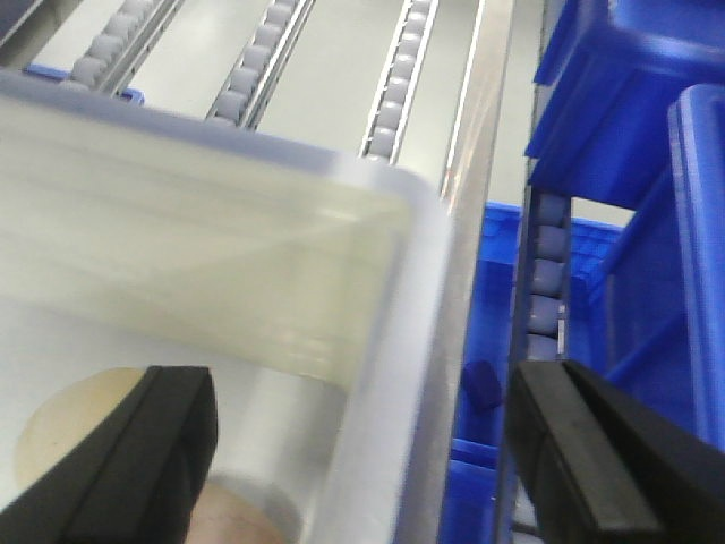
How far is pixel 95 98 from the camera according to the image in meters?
0.24

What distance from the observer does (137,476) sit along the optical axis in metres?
0.08

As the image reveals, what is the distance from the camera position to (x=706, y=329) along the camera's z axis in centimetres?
25.2

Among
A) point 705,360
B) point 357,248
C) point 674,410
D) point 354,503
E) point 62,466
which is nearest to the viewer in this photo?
point 62,466

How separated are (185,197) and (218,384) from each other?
15.1 cm

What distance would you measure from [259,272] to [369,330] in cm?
9.8

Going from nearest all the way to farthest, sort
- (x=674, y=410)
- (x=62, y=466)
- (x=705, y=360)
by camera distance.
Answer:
1. (x=62, y=466)
2. (x=705, y=360)
3. (x=674, y=410)

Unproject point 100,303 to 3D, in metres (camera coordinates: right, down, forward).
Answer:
(-0.151, 0.029, 0.324)

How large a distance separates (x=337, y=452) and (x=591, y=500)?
0.235 ft

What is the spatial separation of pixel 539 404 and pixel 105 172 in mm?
201

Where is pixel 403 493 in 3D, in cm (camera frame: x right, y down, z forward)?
(2.2, 13.0, 30.5)

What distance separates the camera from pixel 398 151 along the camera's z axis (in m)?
0.49

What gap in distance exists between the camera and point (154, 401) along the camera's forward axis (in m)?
0.10

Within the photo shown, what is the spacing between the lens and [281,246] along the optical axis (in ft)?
0.73

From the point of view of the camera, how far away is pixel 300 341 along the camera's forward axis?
0.29 m

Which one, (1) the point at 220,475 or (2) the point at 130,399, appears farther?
(1) the point at 220,475

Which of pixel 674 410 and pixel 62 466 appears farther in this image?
pixel 674 410

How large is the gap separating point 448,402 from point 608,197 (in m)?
0.23

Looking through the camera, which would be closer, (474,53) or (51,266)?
(51,266)

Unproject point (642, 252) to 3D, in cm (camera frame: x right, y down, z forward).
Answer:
(18.7, -0.1, 38.0)

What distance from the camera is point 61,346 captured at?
34.0 cm

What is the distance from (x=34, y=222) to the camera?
26.3 centimetres

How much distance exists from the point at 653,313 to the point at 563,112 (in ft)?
0.53
